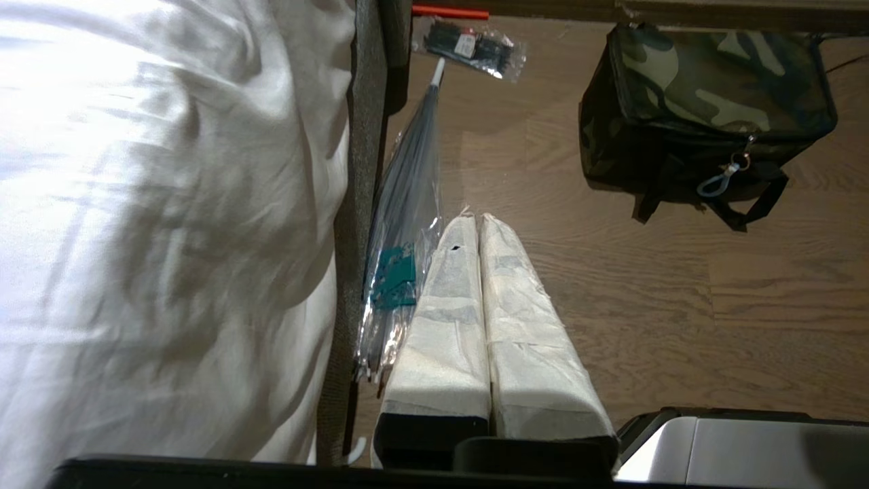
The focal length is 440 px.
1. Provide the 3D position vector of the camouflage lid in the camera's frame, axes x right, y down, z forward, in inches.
(17.4, -10.0, 25.6)
